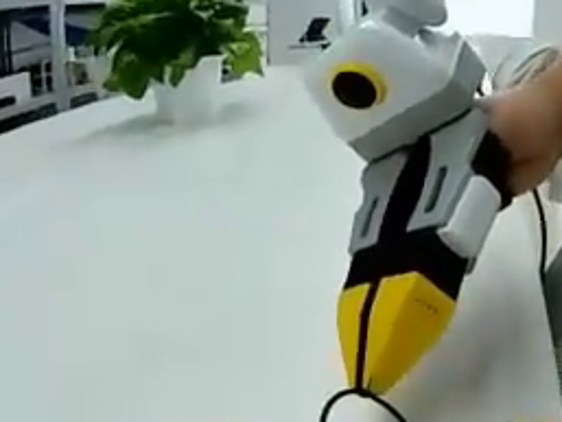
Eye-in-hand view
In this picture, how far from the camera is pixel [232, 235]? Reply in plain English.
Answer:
The camera is separated from pixel [232, 235] by 40.9 centimeters.
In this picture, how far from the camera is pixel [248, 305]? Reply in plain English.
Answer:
The camera is separated from pixel [248, 305] by 30.6 centimeters.
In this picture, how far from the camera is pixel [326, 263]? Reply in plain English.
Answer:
The camera is separated from pixel [326, 263] by 34.9 centimeters.
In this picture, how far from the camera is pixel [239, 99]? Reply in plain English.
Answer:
The camera is separated from pixel [239, 99] by 116.8 centimeters.
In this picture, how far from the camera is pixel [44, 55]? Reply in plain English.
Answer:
The camera is separated from pixel [44, 55] by 248.1 centimeters.
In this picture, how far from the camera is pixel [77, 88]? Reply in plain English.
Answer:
The camera is separated from pixel [77, 88] by 246.5 centimeters.
